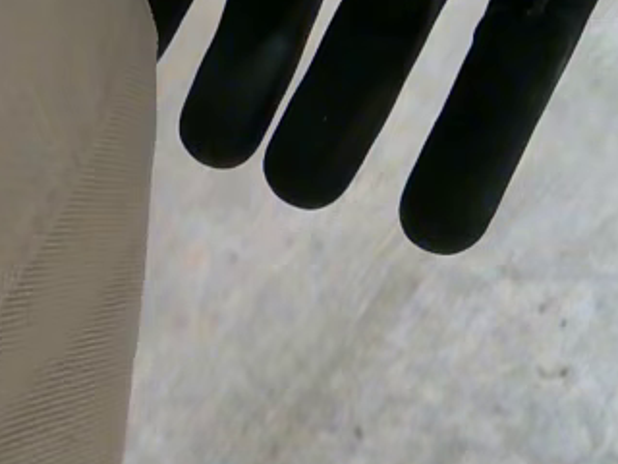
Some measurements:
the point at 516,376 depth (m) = 0.70
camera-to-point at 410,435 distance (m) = 0.70
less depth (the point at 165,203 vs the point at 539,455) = point at 539,455
